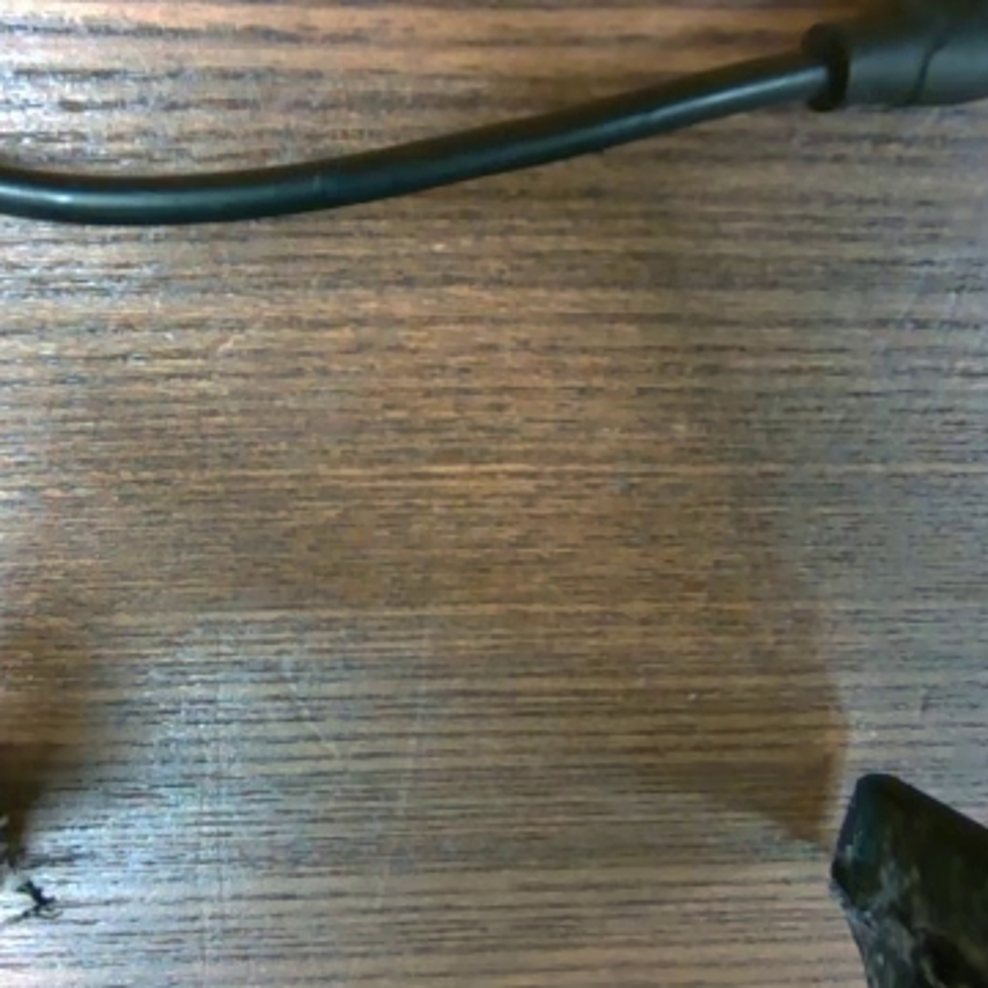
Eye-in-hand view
How far off is the plug at 931,53 from the hand's fingertips? Answer in a sentence. I estimate 8.3 cm.
